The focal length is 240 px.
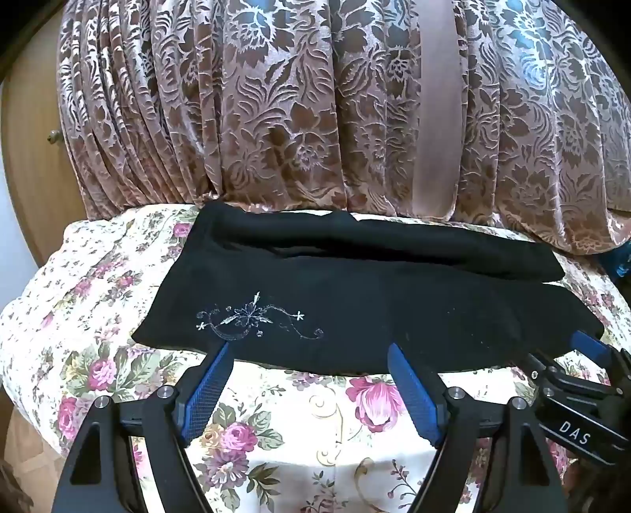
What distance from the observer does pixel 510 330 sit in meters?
0.248

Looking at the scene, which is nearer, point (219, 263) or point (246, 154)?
point (219, 263)

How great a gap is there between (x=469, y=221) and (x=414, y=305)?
17.02 inches

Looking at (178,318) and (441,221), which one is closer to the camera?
(178,318)

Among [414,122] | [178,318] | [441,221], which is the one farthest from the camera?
[441,221]

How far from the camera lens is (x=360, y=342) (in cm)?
24.9

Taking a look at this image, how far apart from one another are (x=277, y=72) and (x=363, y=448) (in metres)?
0.562

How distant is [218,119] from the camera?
411mm

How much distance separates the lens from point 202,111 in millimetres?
386

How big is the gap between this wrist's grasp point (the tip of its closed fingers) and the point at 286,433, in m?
0.119

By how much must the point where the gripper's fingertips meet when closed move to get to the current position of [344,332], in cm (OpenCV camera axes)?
(3.8, 2.8, 12.9)

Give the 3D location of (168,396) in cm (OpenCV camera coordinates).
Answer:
(-4.9, 4.2, 6.5)

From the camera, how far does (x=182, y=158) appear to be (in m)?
0.451

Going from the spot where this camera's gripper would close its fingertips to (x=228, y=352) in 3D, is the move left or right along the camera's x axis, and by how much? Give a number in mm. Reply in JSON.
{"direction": "left", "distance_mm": 38}

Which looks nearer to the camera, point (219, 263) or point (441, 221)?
point (219, 263)

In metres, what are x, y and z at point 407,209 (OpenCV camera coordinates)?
(0.231, -0.154, 0.528)

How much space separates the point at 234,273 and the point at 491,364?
1.187ft

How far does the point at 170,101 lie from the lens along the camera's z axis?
34.9 centimetres

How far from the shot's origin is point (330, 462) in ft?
0.524

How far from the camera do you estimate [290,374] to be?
0.765ft

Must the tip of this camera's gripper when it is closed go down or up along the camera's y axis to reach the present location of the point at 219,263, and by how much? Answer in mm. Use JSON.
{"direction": "up", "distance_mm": 53}

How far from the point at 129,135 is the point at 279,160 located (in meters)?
0.387

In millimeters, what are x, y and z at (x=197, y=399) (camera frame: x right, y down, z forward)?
(-39, 43, 69)

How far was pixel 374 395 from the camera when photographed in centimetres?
20.7

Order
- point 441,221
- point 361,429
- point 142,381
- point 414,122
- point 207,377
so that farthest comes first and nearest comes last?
point 441,221 > point 414,122 > point 142,381 > point 361,429 > point 207,377

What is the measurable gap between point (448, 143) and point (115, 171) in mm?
806

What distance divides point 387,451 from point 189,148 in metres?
0.617
